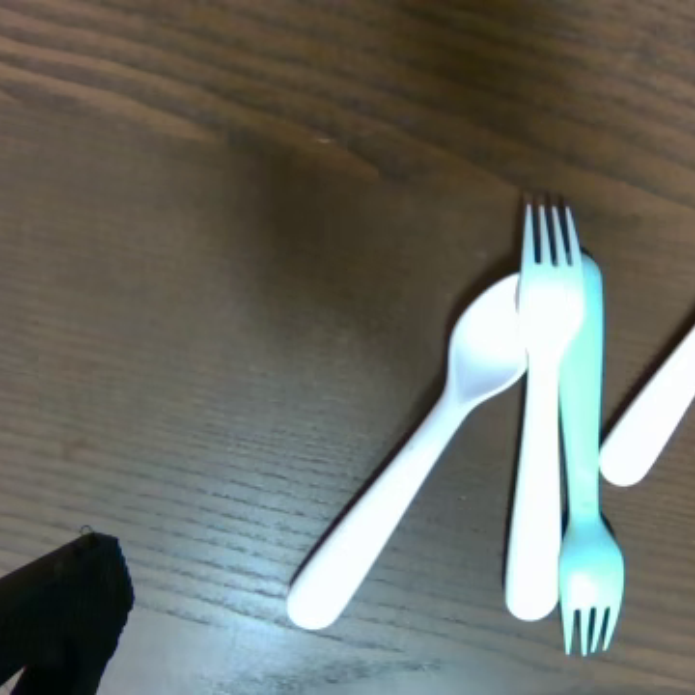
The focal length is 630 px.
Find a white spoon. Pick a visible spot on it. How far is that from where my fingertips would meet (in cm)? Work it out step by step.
Where the fingertips would meet: pixel (407, 570), depth: about 9.5 cm
White spoon: pixel (483, 348), depth: about 23.8 cm
Ahead = object depth - fingertip depth = 23.8 - 9.5 = 14.3 cm
Right of the fingertips: about 2.7 cm
Down from the fingertips: about -3.4 cm
Straight-line distance = sqrt(ahead^2 + right^2 + down^2) = sqrt(14.3^2 + 2.7^2 + (-3.4)^2) = 14.9 cm
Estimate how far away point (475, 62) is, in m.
0.244
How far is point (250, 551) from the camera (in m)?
0.239
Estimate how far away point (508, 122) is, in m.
0.245
